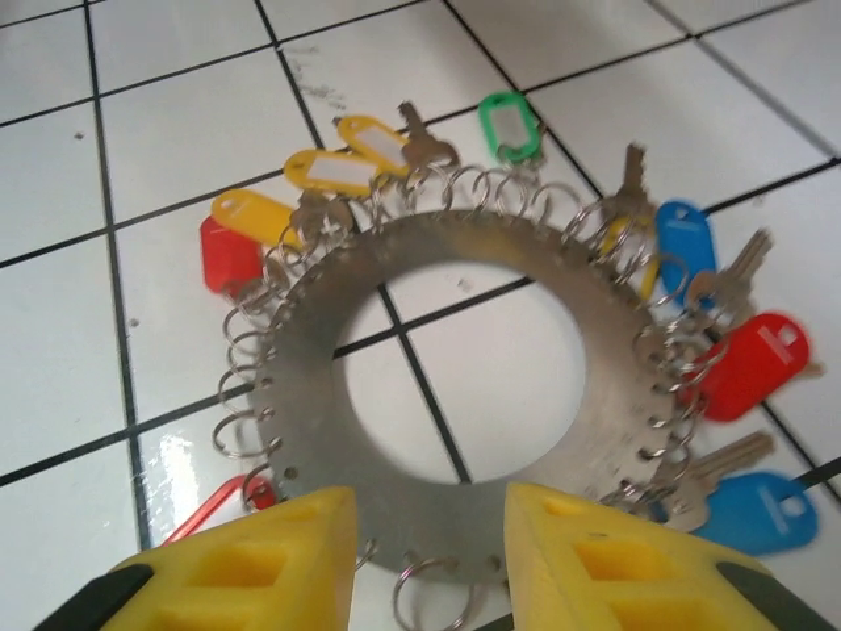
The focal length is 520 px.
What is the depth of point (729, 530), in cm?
14.7
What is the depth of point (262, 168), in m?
0.24
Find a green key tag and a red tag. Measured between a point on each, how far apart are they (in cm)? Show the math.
Green key tag: pixel (509, 125), depth ≈ 23.8 cm
Red tag: pixel (231, 257), depth ≈ 20.8 cm
Difference across the image ≈ 13.3 cm
Depth difference = 23.8 − 20.8 = 3.0 cm
Straight-line distance = √(difference across the image² + depth difference²) = √(13.3² + 3.0²) = 13.6 cm
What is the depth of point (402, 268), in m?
0.20
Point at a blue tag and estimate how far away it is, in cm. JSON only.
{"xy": [764, 513], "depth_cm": 14.9}
